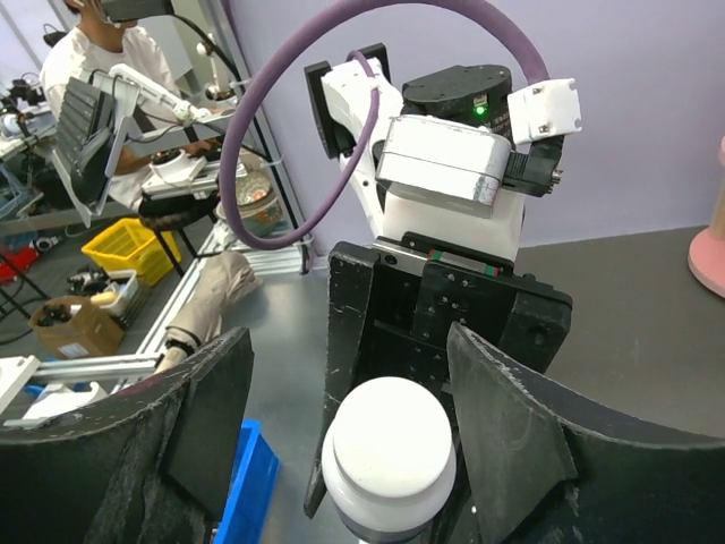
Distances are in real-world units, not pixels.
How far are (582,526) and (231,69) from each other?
0.745 metres

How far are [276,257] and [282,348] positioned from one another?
0.261 meters

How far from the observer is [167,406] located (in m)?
0.082

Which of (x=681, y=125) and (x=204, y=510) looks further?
(x=681, y=125)

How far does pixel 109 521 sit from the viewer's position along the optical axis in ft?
0.207

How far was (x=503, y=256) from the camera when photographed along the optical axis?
0.615 ft

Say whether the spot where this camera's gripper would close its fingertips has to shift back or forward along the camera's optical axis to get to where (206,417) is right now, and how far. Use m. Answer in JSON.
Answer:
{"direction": "back", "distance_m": 0.049}

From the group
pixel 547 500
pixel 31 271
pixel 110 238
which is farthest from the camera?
pixel 31 271

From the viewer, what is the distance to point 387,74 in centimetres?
49.7

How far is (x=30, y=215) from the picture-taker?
118.38 inches

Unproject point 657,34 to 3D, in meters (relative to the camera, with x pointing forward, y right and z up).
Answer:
(0.591, 0.397, 0.325)

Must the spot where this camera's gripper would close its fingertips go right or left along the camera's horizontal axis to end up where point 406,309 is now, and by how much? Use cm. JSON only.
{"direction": "right", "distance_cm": 2.5}

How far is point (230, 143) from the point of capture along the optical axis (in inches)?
6.85

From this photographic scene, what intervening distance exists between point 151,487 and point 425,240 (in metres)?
0.146

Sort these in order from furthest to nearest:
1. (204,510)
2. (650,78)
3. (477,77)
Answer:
(650,78), (477,77), (204,510)

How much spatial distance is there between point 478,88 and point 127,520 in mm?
214

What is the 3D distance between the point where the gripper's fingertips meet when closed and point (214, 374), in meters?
0.054

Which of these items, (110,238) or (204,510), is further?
(110,238)

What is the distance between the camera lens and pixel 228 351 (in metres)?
0.118

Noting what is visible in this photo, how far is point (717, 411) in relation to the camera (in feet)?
1.612

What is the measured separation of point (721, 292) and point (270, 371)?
0.650 metres

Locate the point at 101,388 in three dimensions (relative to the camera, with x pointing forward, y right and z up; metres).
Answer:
(0.738, -0.438, -0.189)

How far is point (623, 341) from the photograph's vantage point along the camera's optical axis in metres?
0.589

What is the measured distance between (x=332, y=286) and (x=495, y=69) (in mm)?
142

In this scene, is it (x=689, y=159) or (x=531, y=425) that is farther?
(x=689, y=159)

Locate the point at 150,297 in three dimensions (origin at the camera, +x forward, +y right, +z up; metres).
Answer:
(2.338, -1.124, -0.115)

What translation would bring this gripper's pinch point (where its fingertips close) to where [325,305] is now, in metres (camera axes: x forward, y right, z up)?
(0.640, -0.061, -0.032)
